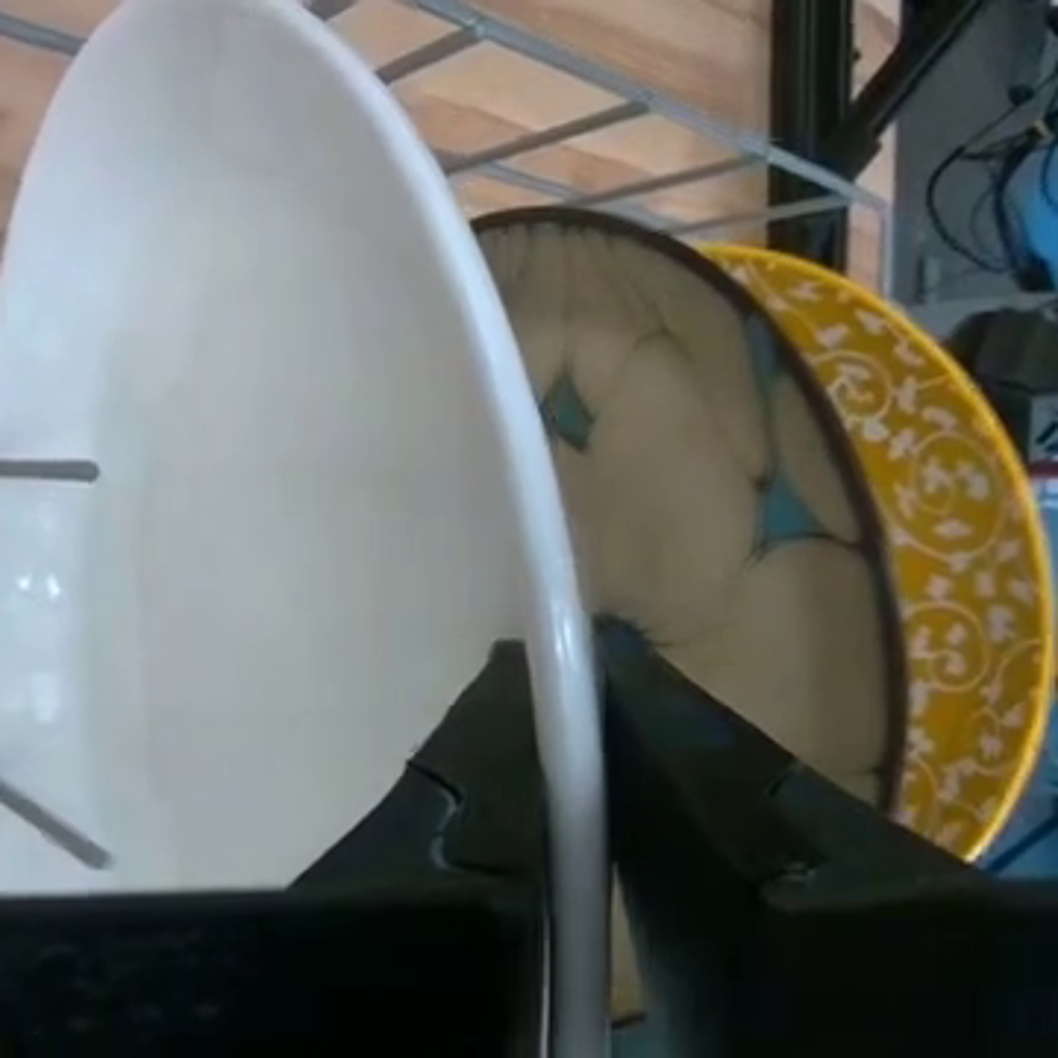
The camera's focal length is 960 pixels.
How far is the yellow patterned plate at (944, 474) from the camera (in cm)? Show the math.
Real size: about 14.1 cm
Edges: (834, 274), (1015, 799)
Size in pixels = sqrt((1015 - 834)^2 + (799 - 274)^2) = 555 px
Distance from the camera = focal length * real size / size in pixels = 960 * 14.1 / 555 = 24.4 cm
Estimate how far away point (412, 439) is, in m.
0.140
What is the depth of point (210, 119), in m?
0.159
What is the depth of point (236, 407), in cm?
17.4
